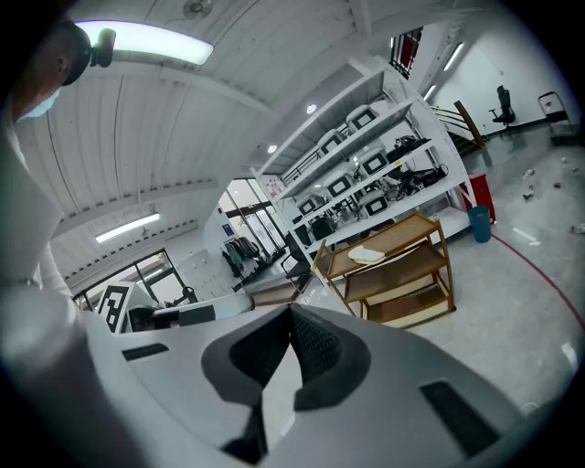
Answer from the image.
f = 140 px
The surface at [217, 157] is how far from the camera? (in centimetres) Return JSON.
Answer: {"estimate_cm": 223.8}
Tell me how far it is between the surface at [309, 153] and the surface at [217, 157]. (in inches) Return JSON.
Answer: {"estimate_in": 68.6}
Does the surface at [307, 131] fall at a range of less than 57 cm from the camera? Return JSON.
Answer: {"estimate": false}
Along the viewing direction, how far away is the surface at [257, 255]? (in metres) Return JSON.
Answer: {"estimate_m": 4.794}
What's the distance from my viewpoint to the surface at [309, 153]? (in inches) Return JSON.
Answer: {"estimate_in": 73.6}
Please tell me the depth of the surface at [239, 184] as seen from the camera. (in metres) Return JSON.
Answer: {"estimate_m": 6.193}
